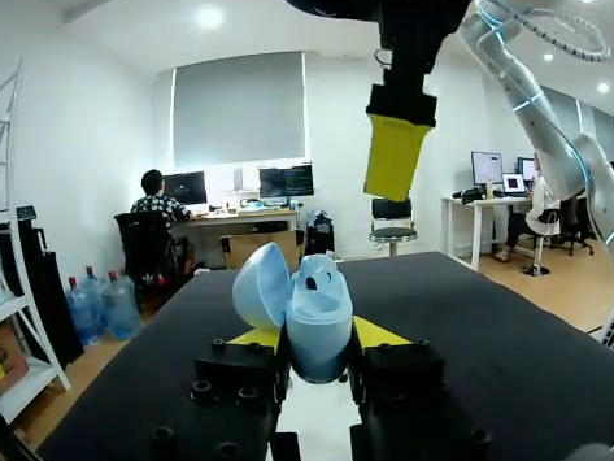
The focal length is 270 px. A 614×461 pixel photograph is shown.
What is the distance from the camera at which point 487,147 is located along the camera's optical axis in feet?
8.690

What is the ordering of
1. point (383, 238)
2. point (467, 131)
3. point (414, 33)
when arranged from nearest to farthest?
point (414, 33) → point (383, 238) → point (467, 131)

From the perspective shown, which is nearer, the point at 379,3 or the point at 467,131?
the point at 379,3

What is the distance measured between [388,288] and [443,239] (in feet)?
8.449

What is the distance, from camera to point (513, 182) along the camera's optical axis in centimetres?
238.9

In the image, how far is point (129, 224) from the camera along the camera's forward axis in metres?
1.711

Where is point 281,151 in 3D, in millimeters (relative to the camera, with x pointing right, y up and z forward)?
(-277, 828, 2782)

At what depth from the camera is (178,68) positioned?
2.618 m

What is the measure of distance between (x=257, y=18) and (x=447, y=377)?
2709mm

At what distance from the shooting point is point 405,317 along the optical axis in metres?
0.399

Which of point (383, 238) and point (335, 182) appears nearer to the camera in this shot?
point (383, 238)

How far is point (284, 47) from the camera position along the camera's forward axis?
2.502 meters

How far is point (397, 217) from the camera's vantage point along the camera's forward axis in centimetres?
201.8

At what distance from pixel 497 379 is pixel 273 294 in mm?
287

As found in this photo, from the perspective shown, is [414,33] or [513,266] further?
[513,266]

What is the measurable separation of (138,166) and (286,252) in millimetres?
2143

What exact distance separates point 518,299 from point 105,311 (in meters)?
2.159

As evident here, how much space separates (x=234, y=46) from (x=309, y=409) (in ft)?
10.175

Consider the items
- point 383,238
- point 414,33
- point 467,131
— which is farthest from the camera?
point 467,131

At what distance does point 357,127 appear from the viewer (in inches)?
108.38

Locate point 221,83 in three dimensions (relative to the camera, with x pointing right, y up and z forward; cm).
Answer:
(-98.7, 163.9, 266.6)

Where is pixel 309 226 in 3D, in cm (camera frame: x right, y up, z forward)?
(2.4, 3.7, 259.0)

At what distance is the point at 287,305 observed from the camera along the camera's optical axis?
105 mm
